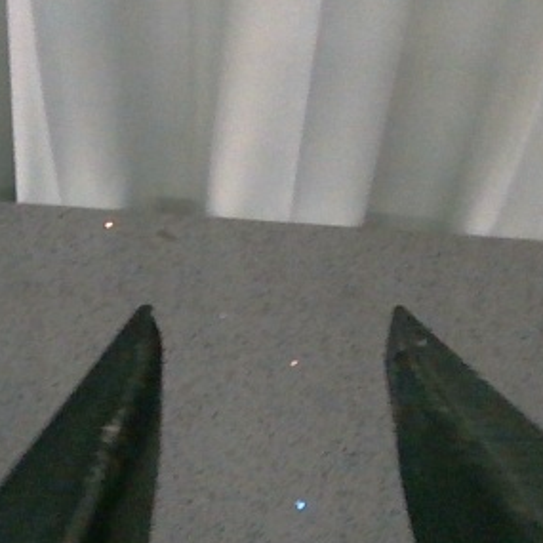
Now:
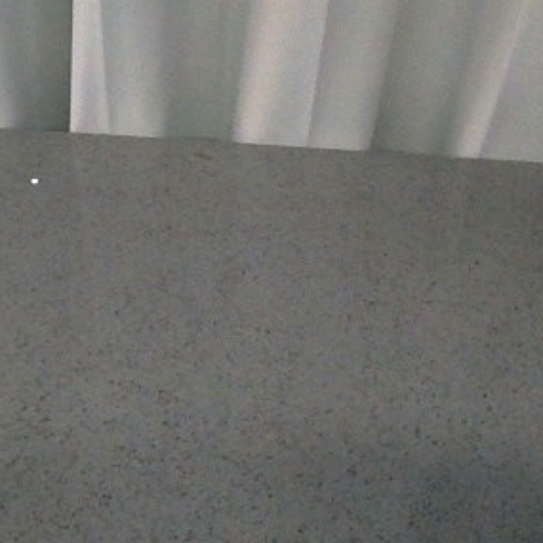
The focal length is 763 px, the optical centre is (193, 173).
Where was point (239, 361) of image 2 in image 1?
out of view
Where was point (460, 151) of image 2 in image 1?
[468, 230]
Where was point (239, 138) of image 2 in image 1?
[211, 212]
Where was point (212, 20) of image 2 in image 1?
[178, 77]
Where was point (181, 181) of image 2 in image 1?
[139, 272]
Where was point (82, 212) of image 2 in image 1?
[18, 317]
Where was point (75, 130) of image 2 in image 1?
[21, 201]
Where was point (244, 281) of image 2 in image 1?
[202, 420]
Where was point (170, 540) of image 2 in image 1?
out of view
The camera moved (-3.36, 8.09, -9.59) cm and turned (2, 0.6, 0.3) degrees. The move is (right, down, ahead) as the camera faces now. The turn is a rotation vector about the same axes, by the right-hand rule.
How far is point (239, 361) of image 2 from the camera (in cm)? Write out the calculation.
Match in image 1: out of view, so can't triangulate
Estimated depth: about 45.4 cm
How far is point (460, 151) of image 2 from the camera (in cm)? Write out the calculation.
Match in image 1: (468, 230)
Lens distortion: small
With the camera's turn undone = (468, 230) rotated by (-2, -0.6, -0.3) degrees = (460, 255)
Disparity in y = 255 - 151 = 104 px
Pixels from centre = 255 - 173 = 82 px
Depth = (focal length * move down - pixels from centre * move ahead) / disparity = (763 * 8.09 - 82 * (-9.59)) / 104 = (6172.67 - (-786.38)) / 104 = 6959.05 / 104 = 66.9 cm
